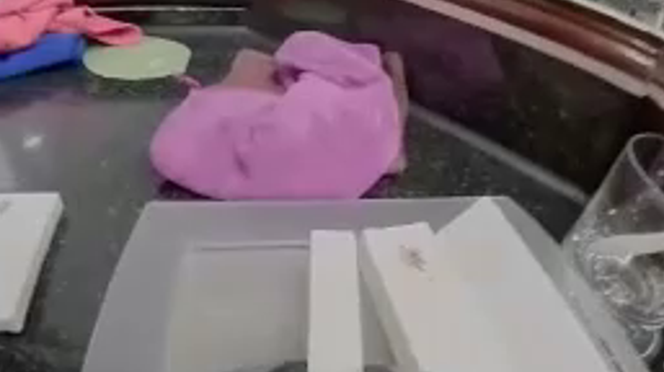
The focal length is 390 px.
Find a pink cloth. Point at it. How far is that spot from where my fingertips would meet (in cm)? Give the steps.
Where the fingertips would meet: pixel (316, 348), depth ≈ 10.7 cm
Pink cloth: pixel (321, 133), depth ≈ 23.8 cm
Forward = object depth - fingertip depth = 23.8 - 10.7 = 13.1 cm
Right of the fingertips ≈ -0.5 cm
Down from the fingertips ≈ -7.3 cm
Total distance = √(forward² + right² + down²) = √(13.1² + (-0.5)² + (-7.3)²) = 15.0 cm
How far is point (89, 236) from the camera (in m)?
0.19
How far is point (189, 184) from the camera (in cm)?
22.2
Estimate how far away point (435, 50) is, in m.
0.31
